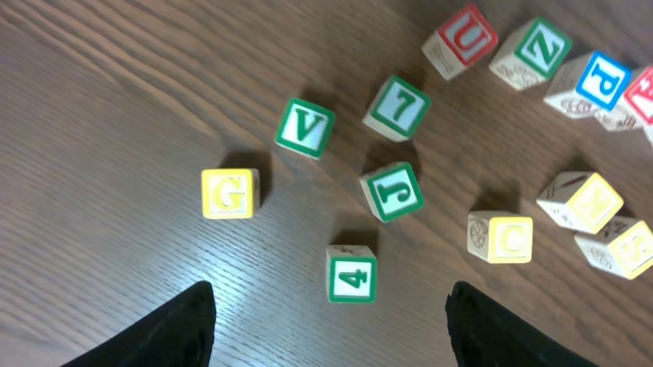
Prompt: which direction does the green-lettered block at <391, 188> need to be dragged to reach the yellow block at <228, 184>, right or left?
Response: Left

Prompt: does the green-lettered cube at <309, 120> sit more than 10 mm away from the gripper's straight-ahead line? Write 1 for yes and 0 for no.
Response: 1

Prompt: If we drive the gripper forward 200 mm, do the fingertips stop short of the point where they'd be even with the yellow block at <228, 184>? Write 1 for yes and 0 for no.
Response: 0

